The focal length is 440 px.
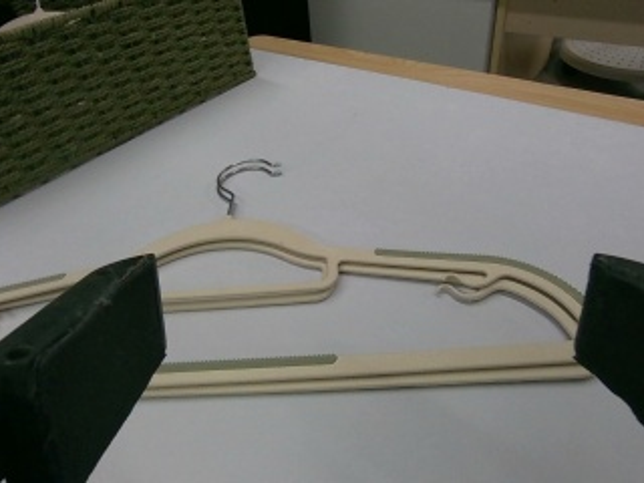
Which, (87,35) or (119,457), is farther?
(87,35)

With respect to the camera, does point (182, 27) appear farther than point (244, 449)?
Yes

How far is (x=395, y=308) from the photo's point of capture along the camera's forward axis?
24.3cm

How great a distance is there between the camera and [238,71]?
504mm

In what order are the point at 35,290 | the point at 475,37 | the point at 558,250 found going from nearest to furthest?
the point at 558,250, the point at 35,290, the point at 475,37

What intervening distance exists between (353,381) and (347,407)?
1.3 centimetres

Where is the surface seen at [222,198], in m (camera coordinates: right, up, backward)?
(-0.078, 0.034, -0.345)

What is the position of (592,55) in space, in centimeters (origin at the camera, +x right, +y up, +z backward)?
(100.6, 69.2, -159.6)

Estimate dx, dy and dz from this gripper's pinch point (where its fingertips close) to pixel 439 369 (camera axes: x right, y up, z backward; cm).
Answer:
(4.6, -5.5, -9.8)

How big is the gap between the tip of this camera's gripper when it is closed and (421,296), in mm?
144

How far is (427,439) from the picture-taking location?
0.187 metres

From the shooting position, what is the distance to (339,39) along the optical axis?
5.353 feet

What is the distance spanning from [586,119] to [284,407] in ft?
1.123

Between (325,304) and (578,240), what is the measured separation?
16.0cm

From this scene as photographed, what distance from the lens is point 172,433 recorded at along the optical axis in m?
0.204

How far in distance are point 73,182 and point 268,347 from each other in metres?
0.273

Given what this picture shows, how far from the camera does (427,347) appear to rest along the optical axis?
0.222 m

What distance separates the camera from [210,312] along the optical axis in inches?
10.13

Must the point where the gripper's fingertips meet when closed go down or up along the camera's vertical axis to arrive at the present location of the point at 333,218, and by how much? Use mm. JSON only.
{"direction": "up", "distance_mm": 23}

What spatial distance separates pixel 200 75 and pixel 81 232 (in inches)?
8.86

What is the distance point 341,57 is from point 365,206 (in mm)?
356

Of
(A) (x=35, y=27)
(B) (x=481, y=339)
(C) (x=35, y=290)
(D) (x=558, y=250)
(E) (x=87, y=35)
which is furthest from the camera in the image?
(E) (x=87, y=35)

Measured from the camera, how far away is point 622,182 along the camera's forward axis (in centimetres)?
29.9

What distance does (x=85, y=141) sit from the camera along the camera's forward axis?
1.335 ft

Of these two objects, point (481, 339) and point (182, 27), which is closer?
point (481, 339)

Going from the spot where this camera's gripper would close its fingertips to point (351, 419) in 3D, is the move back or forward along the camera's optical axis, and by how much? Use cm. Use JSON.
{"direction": "forward", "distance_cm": 8.6}

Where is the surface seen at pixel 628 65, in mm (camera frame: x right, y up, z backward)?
(1090, 625, -1522)
